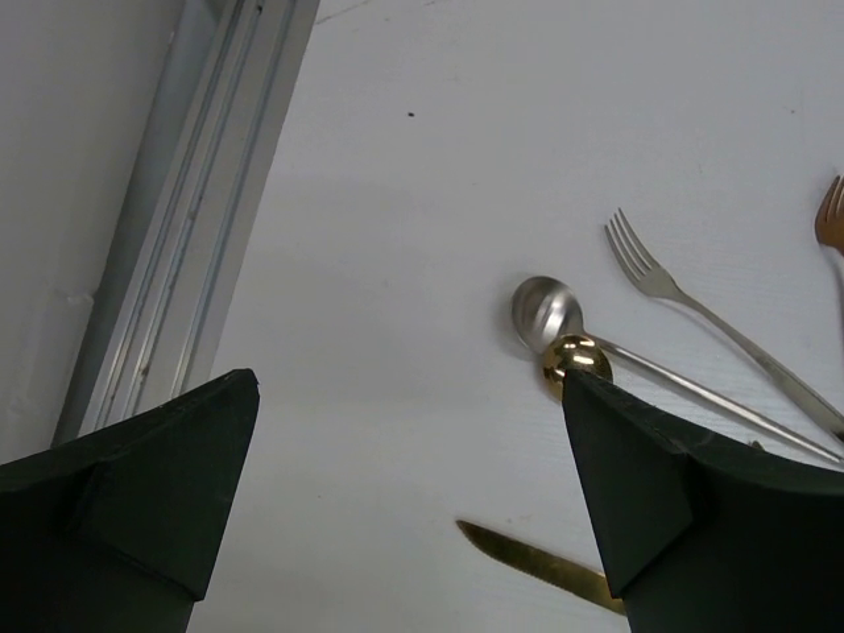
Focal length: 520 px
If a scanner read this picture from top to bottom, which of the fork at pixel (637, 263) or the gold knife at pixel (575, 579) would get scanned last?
the gold knife
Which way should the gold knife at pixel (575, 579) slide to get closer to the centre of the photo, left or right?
left
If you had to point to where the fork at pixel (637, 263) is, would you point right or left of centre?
right
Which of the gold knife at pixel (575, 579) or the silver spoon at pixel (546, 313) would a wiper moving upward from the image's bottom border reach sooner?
the gold knife
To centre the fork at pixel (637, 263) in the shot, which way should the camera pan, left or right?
right
